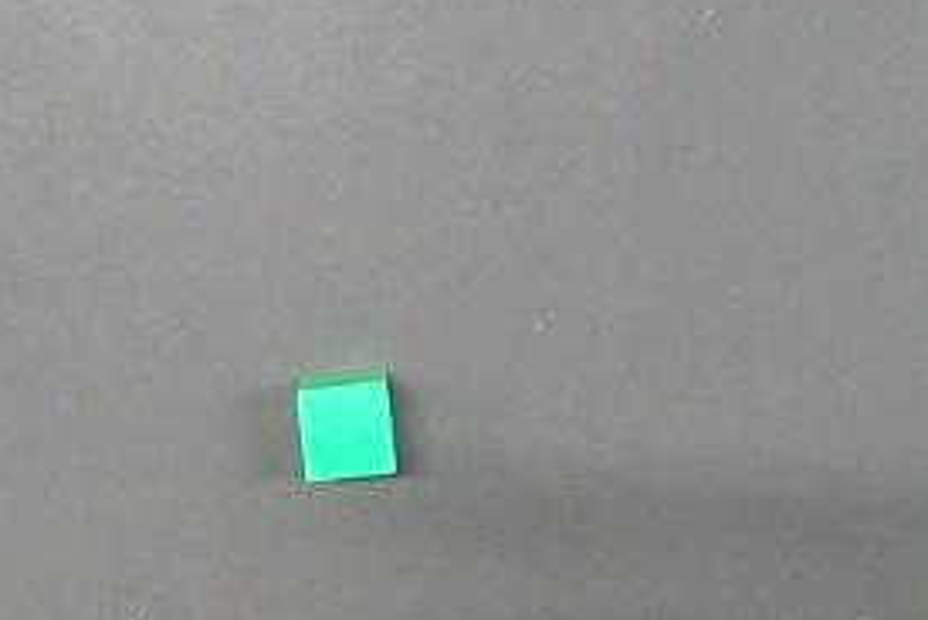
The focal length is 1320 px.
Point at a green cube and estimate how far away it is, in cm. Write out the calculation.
Location: (347, 428)
Edge pixels: (342, 379), (351, 476)
Apparent span = sqrt((351 - 342)^2 + (476 - 379)^2) = 97 px
True span: about 3.8 cm
Distance from the camera = focal length * true span / apparent span = 1320 * 3.8 / 97 = 51.7 cm
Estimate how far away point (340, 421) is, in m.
0.510
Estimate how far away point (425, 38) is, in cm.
50.4
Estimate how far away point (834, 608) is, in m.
0.542
